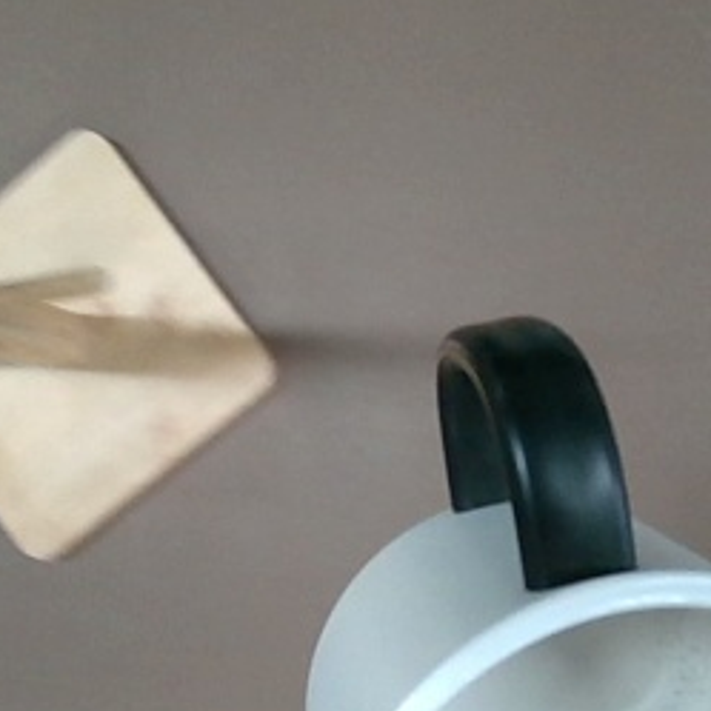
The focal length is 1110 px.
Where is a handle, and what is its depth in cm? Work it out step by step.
Pixel: (526, 432)
Edge pixels: (504, 322), (557, 585)
Apparent size = √((557 − 504)² + (585 − 322)²) = 268 px
Physical size ≈ 3.9 cm
Depth = focal length × physical size / apparent size = 1110 × 3.9 / 268 = 16.2 cm
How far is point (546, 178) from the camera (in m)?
0.53
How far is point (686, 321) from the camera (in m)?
0.52
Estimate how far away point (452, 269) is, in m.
0.54
